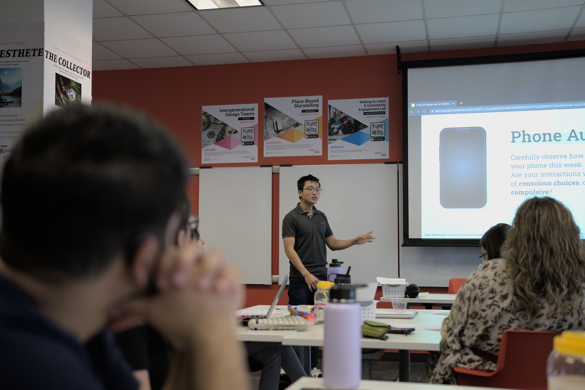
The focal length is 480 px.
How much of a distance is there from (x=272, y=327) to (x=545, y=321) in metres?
1.10

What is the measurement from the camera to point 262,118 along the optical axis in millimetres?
5160

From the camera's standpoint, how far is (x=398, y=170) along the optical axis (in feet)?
15.6

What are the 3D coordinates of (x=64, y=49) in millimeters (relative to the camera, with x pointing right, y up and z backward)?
(-1312, 837, -2768)

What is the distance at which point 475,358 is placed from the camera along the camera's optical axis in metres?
1.79

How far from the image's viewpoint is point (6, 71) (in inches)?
104

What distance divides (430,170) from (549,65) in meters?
1.42

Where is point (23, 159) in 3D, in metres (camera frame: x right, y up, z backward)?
(-0.26, 0.03, -0.46)

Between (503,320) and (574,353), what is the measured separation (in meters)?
1.02

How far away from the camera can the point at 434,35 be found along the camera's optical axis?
173 inches

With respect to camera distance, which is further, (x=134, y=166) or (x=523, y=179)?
(x=523, y=179)

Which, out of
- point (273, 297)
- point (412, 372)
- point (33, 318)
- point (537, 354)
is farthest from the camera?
point (273, 297)

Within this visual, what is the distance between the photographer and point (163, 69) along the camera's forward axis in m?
5.44

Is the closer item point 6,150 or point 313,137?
point 6,150

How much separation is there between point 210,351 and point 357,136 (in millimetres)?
4489

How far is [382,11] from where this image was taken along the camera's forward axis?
12.9 ft

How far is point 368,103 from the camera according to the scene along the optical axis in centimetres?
489

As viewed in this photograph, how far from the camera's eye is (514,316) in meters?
1.76

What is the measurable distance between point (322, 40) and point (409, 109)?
3.52 feet

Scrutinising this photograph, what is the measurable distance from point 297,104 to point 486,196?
209cm

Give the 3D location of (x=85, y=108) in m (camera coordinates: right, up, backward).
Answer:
(-0.22, 0.09, -0.50)

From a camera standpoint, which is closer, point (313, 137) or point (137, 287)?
point (137, 287)

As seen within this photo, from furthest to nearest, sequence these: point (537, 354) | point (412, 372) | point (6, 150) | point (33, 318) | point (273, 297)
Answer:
1. point (273, 297)
2. point (412, 372)
3. point (6, 150)
4. point (537, 354)
5. point (33, 318)
